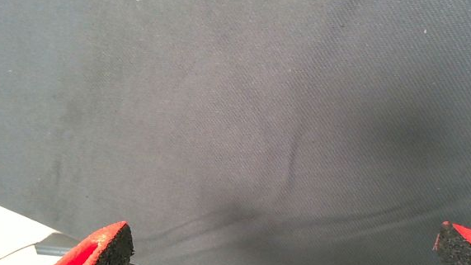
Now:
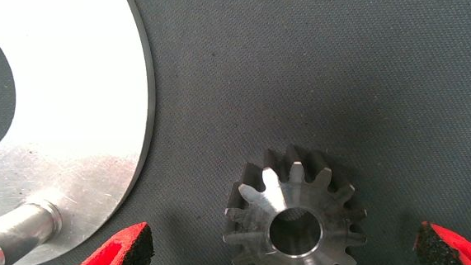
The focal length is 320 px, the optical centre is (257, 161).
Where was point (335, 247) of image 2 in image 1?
moved
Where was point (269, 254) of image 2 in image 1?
moved
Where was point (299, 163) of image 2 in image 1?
moved
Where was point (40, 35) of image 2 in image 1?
out of view
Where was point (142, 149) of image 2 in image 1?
out of view
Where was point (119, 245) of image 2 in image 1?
on the gripper
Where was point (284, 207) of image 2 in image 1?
moved
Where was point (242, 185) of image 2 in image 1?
moved
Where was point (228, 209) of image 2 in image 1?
moved
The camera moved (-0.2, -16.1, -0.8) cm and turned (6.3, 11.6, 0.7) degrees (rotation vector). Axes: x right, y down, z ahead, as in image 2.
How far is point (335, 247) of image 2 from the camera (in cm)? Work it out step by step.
In image 1: it moved, so can't triangulate
Estimated depth ~ 9.1 cm
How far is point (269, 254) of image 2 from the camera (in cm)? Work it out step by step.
In image 1: it moved, so can't triangulate
Estimated depth ~ 9.3 cm
